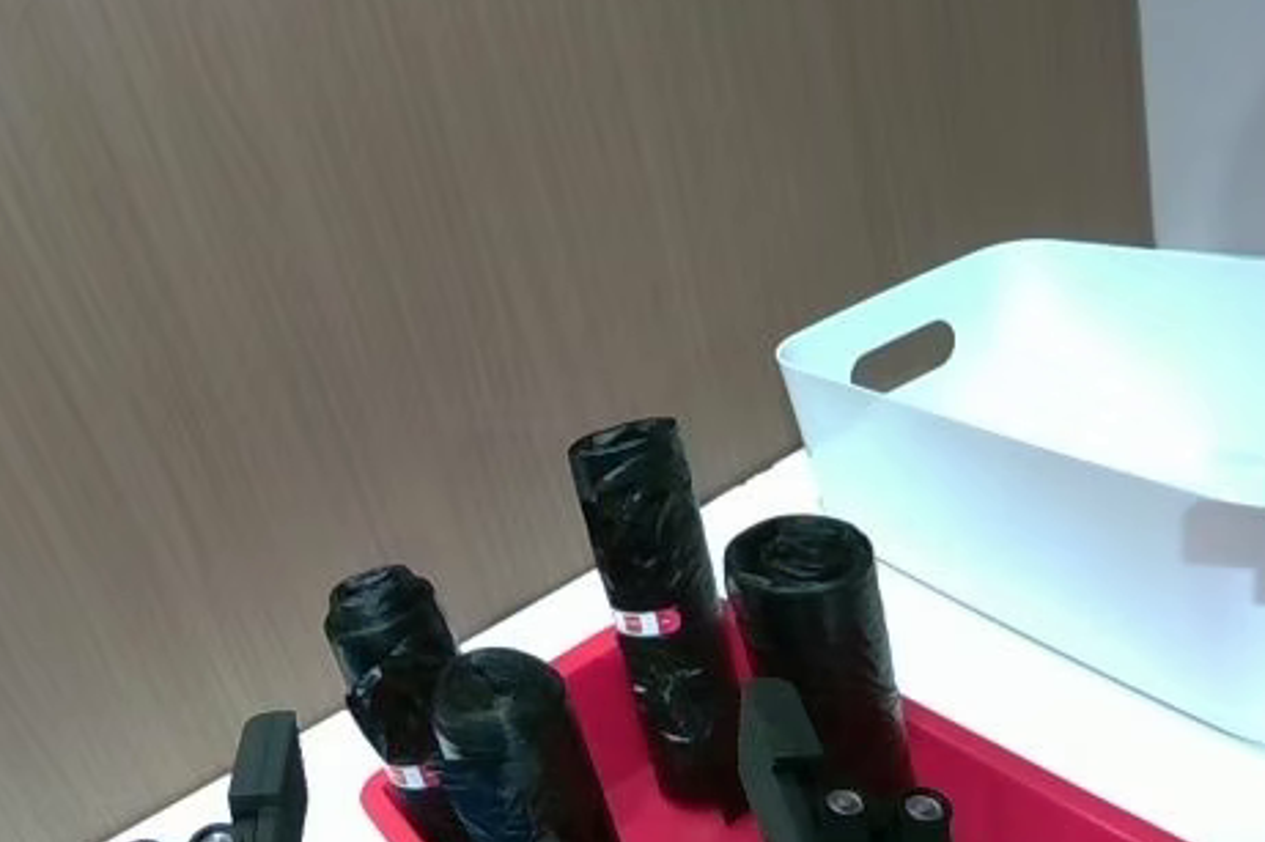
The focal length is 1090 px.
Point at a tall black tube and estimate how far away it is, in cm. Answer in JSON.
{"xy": [517, 769], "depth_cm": 30.3}
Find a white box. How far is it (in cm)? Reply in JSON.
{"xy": [1115, 473], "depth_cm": 39.9}
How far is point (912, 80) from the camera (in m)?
0.712
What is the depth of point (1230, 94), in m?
0.762
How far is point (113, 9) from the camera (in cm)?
49.8
